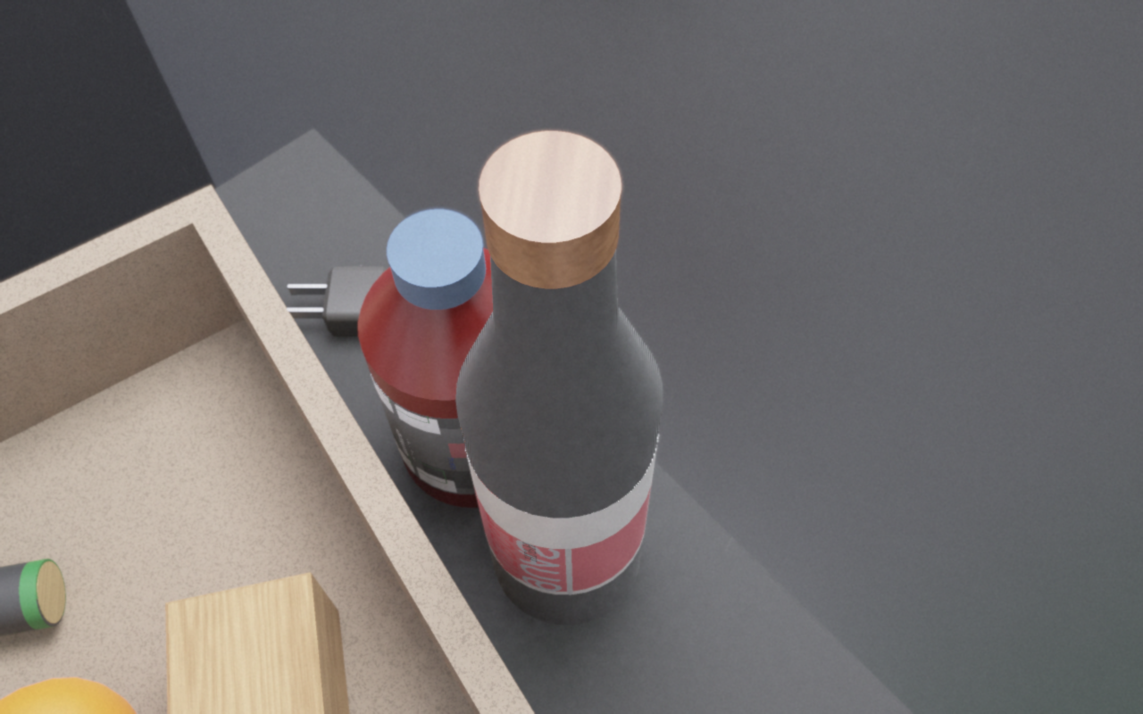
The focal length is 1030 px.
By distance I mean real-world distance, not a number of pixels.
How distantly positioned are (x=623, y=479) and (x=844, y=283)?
114.9 cm

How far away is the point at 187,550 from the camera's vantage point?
1.369ft

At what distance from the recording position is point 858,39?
5.274 ft

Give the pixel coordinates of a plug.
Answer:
(338,298)

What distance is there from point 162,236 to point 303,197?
0.112m

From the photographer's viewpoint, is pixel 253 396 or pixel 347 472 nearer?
pixel 347 472

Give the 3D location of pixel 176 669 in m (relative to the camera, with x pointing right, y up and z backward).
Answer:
(-0.132, -0.104, -0.344)

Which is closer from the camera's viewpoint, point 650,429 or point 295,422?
point 650,429

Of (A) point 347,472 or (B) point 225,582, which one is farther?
(B) point 225,582

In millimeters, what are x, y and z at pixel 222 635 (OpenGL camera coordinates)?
(-118, -94, -349)

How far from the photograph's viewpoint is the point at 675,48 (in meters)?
1.602

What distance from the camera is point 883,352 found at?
132.7 centimetres

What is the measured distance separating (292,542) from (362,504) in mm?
85

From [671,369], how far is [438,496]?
0.912 metres

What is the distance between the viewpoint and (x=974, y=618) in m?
1.155

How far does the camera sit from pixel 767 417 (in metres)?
1.283

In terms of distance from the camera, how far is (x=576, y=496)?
290 mm

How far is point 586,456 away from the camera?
0.277 metres
